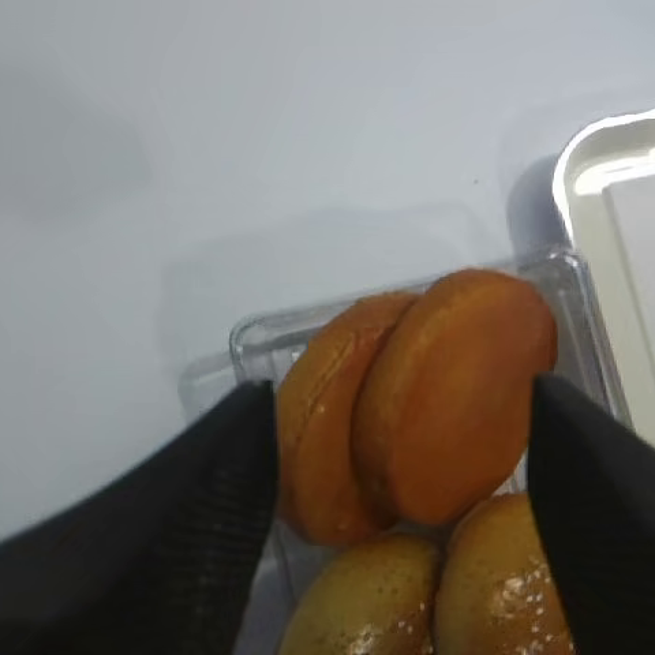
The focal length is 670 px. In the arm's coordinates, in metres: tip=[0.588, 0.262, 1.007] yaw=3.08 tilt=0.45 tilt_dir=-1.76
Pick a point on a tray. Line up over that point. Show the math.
Tray: pixel (266, 344)
Spot straight below the gripper: (381, 407)
Error right in the picture ≈ -0.045 m
Error up in the picture ≈ 0.020 m
Picture right, in the arm's axes = (cos(yaw), sin(yaw)) = (cos(3.08), sin(3.08)) = (-0.998, 0.062)
Picture up, in the arm's axes = (-sin(yaw), cos(yaw)) = (-0.062, -0.998)
Move = error right × picture right + error up × picture up = -0.045 × (-0.998, 0.062) + 0.020 × (-0.062, -0.998) = (0.044, -0.023) m
Target = tip + move = (0.588, 0.262) + (0.044, -0.023) = (0.632, 0.239) m
Distance to move = √(0.044² + (-0.023)²) = 0.050 m
Lined up to begin with (within 0.02 m)? 0.050 ≥ 0.02, so no
